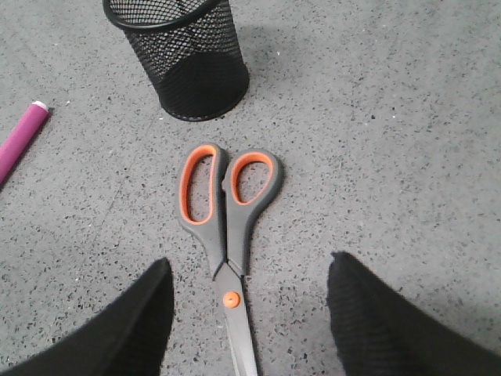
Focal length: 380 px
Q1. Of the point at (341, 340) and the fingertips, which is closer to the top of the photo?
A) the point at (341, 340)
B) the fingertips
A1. B

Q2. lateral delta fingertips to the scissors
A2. 0.019 m left

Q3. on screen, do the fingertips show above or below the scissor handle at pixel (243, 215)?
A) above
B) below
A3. B

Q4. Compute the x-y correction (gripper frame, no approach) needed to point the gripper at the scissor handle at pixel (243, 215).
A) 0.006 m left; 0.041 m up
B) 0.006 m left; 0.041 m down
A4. B

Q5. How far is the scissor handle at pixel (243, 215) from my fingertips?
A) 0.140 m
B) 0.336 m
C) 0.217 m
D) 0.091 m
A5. A

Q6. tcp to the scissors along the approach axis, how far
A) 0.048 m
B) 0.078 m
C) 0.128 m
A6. C

